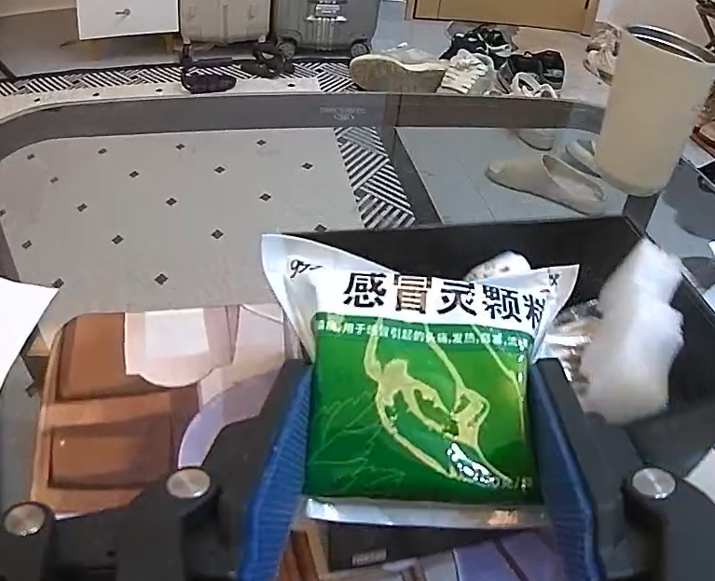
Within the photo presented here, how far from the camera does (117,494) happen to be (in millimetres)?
218

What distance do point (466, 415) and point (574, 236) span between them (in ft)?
0.60

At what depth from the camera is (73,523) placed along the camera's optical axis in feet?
0.25

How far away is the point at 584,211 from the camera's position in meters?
0.41

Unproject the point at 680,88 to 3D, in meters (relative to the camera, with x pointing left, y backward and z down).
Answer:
(-0.241, -0.360, -0.149)

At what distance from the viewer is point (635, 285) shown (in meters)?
0.21

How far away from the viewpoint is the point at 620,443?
0.289ft

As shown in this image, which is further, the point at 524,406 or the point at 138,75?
the point at 138,75

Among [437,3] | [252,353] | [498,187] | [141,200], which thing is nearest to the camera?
[252,353]

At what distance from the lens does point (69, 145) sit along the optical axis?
0.44m

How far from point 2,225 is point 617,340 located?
386 millimetres

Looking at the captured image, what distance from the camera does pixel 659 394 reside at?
179 millimetres

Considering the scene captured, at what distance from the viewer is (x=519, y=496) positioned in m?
0.10

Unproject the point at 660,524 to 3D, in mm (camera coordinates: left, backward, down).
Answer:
(-40, -67, 34)

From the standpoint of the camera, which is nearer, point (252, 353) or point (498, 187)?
point (252, 353)

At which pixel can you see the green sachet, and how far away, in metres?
[419,399], 0.115 metres

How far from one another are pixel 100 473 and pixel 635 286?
0.782 ft

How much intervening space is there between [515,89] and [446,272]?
4.422ft
